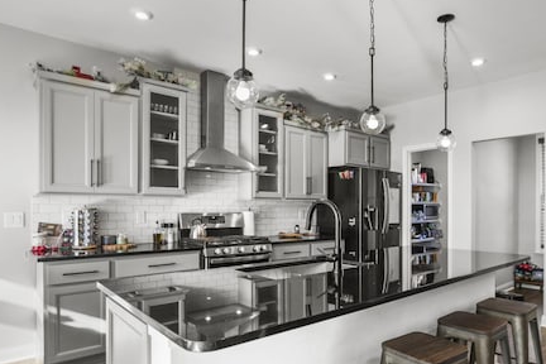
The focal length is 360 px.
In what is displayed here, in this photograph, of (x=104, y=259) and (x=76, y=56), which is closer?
(x=104, y=259)

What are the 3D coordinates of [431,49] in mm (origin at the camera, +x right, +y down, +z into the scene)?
(1599, -1313, 3588)

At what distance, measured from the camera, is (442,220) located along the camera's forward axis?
6201 millimetres

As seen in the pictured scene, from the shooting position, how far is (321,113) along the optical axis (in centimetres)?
566

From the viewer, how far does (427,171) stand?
6.15 metres

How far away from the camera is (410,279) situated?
69.9 inches

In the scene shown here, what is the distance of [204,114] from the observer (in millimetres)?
4183

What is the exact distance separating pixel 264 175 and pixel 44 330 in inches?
105

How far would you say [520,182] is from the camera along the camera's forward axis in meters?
5.85

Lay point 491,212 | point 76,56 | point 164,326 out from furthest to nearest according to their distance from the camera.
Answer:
1. point 491,212
2. point 76,56
3. point 164,326

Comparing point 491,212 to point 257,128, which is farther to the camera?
point 491,212

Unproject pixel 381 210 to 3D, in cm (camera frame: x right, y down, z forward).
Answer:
(154, 41, 495)

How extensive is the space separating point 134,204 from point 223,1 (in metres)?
2.14

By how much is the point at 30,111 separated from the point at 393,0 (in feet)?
10.6

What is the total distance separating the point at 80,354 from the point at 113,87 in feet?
7.46

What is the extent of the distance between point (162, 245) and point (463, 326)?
280 cm

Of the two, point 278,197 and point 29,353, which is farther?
point 278,197

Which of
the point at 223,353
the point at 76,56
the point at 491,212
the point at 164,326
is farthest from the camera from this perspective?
the point at 491,212

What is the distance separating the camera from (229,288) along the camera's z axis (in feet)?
5.25

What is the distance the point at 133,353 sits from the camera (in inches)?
56.2

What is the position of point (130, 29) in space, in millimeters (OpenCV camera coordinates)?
(-1223, -1315, 3401)

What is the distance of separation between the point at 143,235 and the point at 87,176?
0.85 m

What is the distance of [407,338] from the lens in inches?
66.6
